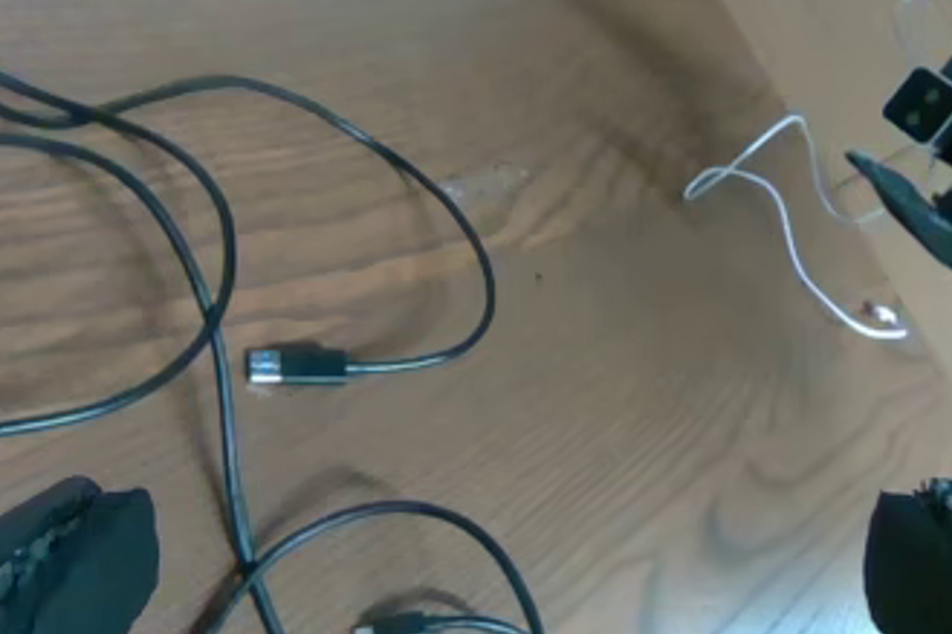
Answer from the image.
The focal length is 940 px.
Tell me the gap between the fingertips and the black USB plug seen at (290, 363). No need to be exact.

around 31 cm

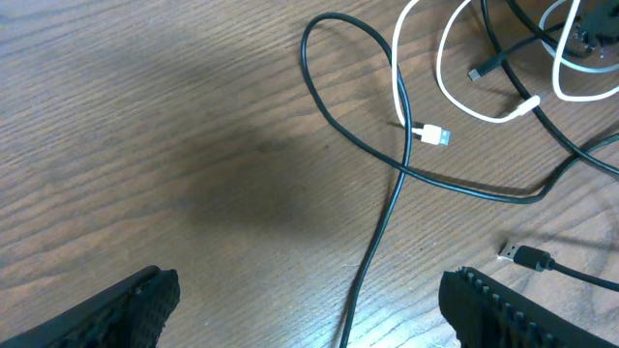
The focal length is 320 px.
Tell me the gap between the fingertips and the black USB plug seen at (527, 256). No need to be exact.

around 19 cm

